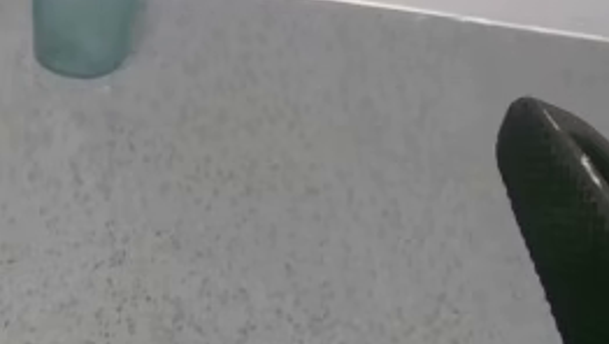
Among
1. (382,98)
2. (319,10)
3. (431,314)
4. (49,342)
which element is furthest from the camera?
(319,10)

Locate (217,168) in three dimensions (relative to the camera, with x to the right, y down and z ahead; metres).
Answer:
(-0.061, -0.002, 0.515)

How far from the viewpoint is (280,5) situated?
72.6cm

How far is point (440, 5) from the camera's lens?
2.549 feet

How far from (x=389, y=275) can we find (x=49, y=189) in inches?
8.51

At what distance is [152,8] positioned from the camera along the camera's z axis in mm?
663

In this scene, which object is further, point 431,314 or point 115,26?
point 115,26

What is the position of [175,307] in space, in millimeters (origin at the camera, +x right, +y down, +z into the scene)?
(-72, 75, 413)

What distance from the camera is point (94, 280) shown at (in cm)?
41.2

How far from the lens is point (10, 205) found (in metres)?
0.44

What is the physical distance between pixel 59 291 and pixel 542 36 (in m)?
0.59

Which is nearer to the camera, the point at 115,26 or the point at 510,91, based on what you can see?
the point at 115,26

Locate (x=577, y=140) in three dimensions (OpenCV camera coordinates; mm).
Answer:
(38, -5, 117)

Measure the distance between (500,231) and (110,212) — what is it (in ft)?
0.87

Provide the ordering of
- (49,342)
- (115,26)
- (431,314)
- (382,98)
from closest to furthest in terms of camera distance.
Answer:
(49,342) → (431,314) → (115,26) → (382,98)

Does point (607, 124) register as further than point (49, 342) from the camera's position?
Yes

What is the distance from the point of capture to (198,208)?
0.48 meters

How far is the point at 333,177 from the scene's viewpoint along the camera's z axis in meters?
0.54

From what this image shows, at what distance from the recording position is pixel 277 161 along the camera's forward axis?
53.7 cm

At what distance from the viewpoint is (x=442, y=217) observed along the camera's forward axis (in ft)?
1.77

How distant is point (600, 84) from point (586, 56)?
0.05 meters

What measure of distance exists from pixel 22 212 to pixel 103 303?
84 mm

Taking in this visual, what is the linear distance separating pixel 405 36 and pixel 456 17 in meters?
0.08
